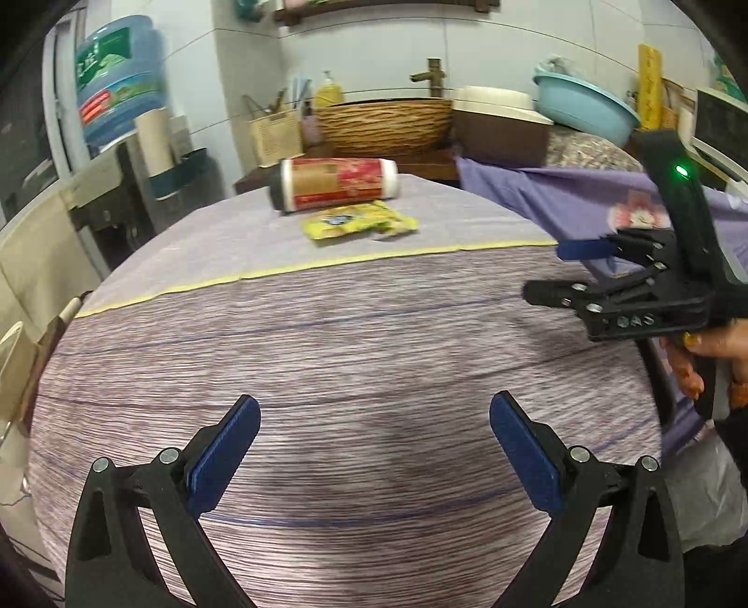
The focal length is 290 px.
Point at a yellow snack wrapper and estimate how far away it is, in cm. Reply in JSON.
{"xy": [333, 222], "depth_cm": 34.5}
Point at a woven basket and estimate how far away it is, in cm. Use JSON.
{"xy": [393, 127], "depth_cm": 55.1}
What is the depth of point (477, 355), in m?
0.209
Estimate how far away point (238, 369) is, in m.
0.212
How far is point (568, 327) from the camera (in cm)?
22.0
